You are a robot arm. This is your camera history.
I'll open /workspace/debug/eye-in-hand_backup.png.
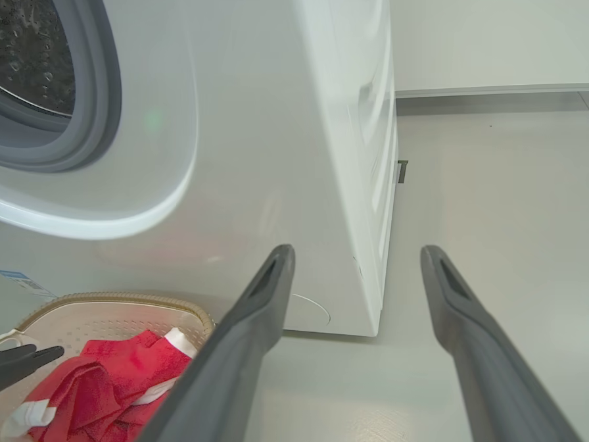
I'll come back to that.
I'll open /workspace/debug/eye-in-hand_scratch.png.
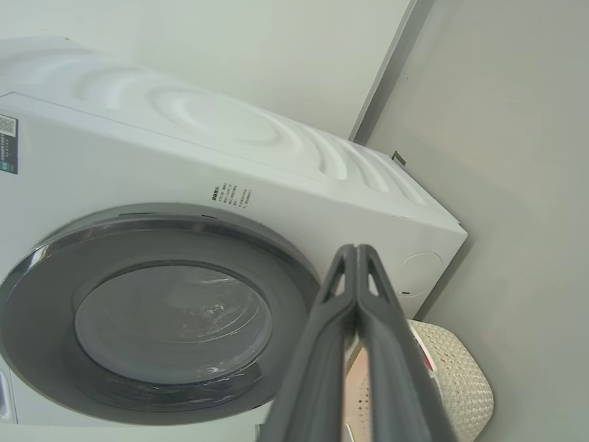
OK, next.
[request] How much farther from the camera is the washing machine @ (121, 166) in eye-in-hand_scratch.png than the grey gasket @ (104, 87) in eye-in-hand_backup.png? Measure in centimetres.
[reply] 15.7 cm
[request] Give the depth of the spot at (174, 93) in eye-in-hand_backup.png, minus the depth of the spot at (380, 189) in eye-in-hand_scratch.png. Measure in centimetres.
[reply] -35.7 cm
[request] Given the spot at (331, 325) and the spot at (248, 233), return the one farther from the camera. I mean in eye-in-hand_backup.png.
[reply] the spot at (331, 325)
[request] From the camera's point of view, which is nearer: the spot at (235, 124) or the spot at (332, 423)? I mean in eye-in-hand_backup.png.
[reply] the spot at (235, 124)
